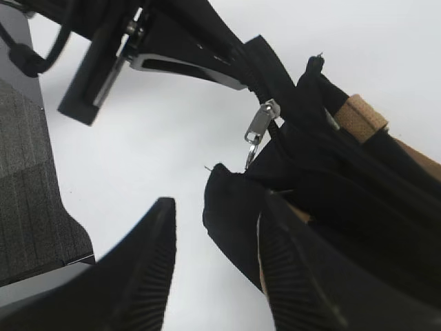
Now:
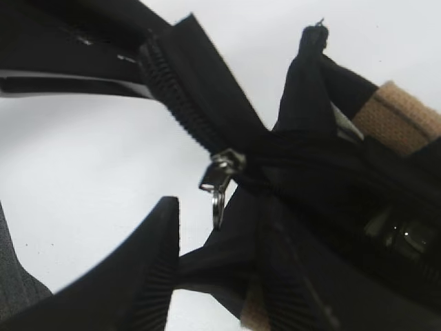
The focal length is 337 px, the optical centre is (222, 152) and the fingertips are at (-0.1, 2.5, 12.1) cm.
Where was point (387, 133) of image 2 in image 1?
[353, 126]
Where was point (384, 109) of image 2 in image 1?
[352, 110]
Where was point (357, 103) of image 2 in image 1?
[337, 106]
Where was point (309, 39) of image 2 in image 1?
[312, 64]
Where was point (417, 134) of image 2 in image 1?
[368, 127]
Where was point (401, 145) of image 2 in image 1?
[360, 135]
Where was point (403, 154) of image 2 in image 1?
[361, 141]
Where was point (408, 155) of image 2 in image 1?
[364, 141]
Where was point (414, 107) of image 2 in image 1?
[367, 110]
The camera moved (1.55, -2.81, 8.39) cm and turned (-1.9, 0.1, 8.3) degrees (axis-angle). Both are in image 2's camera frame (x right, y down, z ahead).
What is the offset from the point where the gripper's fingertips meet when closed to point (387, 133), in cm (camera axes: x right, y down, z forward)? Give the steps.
In image 1: (353, 126)
Lens distortion: small
Corrected for the turn = (353, 126) rotated by (1.9, -0.1, -8.3) degrees = (347, 96)
Disparity in x = 347 - 387 = -40 px
Pixels from centre = 347 - 222 = 125 px
Depth = (focal length * move right - pixels from centre * move ahead) / disparity = (337 * 1.55 - 125 * 8.39) / (-40) = (522.35 - 1048.75) / (-40) = -526.4 / (-40) = 13.2 cm
Right of the camera = (x - centre x) * depth / focal length = (387 - 222) * 13.2 / 337 = 6.5 cm
Down from the camera = (y - centre y) * depth / focal length = (133 - 152) * 13.2 / 337 = -0.7 cm
Offset = (right, down, depth) - fingertips = (6.5, -0.7, 13.2) - (-0.1, 2.5, 12.1) = (6.6, -3.2, 1.1) cm
If I closed now, would that point be between the fingertips? no
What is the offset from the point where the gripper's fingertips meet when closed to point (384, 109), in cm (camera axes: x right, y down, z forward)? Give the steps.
In image 1: (352, 110)
Lens distortion: small
Corrected for the turn = (352, 110) rotated by (1.9, -0.1, -8.3) degrees = (344, 80)
Disparity in x = 344 - 384 = -40 px
Pixels from centre = 344 - 222 = 122 px
Depth = (focal length * move right - pixels from centre * move ahead) / disparity = (337 * 1.55 - 122 * 8.39) / (-40) = (522.35 - 1023.58) / (-40) = -501.23 / (-40) = 12.5 cm
Right of the camera = (x - centre x) * depth / focal length = (384 - 222) * 12.5 / 337 = 6.0 cm
Down from the camera = (y - centre y) * depth / focal length = (109 - 152) * 12.5 / 337 = -1.6 cm
Offset = (right, down, depth) - fingertips = (6.0, -1.6, 12.5) - (-0.1, 2.5, 12.1) = (6.1, -4.1, 0.4) cm
If I closed now, would that point be between the fingertips? no
